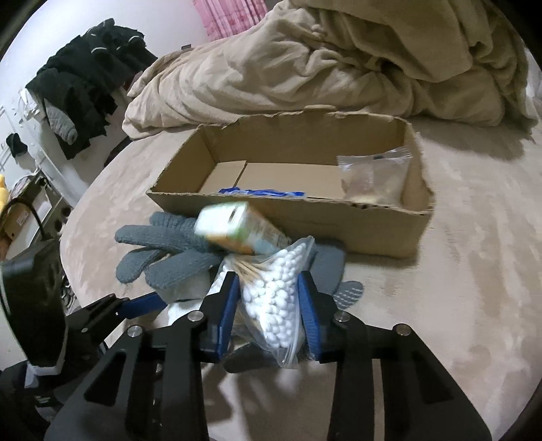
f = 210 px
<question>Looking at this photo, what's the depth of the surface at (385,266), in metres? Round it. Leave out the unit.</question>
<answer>0.15</answer>
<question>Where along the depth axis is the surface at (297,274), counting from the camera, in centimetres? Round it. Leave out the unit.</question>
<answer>12</answer>
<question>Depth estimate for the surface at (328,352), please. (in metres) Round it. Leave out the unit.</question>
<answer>0.06</answer>
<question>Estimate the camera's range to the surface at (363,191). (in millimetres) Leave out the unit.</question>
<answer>145</answer>
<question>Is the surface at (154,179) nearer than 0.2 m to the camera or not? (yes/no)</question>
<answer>no</answer>
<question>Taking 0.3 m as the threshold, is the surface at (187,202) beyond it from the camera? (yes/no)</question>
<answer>no</answer>
